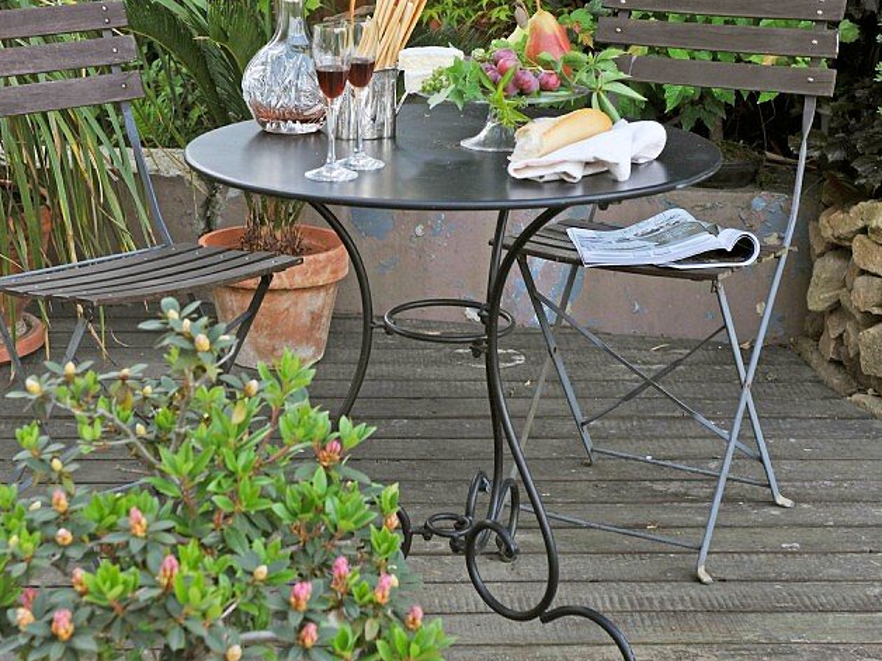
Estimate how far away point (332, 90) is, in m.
2.738
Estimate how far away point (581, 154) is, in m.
2.639
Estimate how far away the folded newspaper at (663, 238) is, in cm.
300.4
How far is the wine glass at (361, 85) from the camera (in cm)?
278.7
